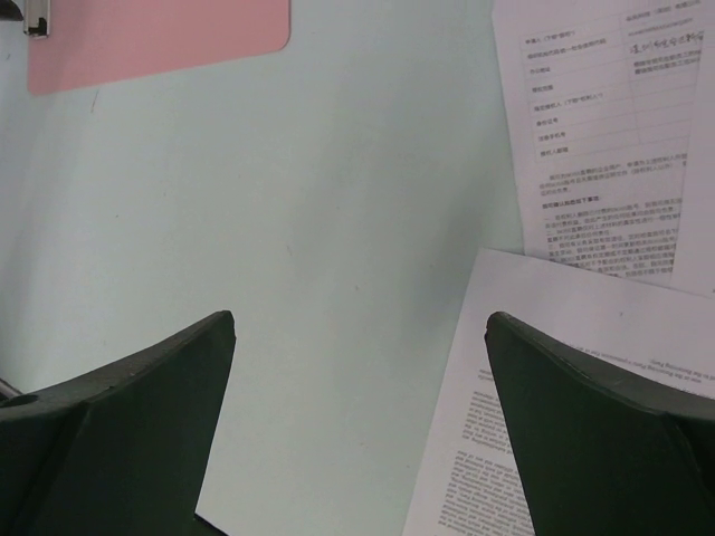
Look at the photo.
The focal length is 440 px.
Report the depth value at the form-style sheet at (603, 134). Answer in centimetres. Format: JSON Answer: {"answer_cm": 31.2}
How far apart, point to point, are the dense text sheet at (483, 430) and the form-style sheet at (603, 134), in centimetres? Format: JSON Answer: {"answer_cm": 23.0}
For this image, determine the depth of the dense text sheet at (483, 430). Answer in centimetres. Format: JSON Answer: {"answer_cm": 32.6}
How far from the camera would you say the spot at (314, 427) is, in centimetres? Format: JSON Answer: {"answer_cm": 36.5}
What's the range from the camera to the spot at (258, 303), in centimetres? Format: JSON Answer: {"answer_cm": 38.4}
Find the distance between the spot at (337, 340) and the camera. Answer in centimetres. Format: JSON Answer: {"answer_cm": 36.2}
What depth would a depth sensor at the camera report for the spot at (351, 211), in centimetres? Format: JSON Answer: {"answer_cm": 36.4}
What's the distance from my viewpoint to the spot at (650, 84), in centimetres? Format: JSON Answer: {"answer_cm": 30.5}
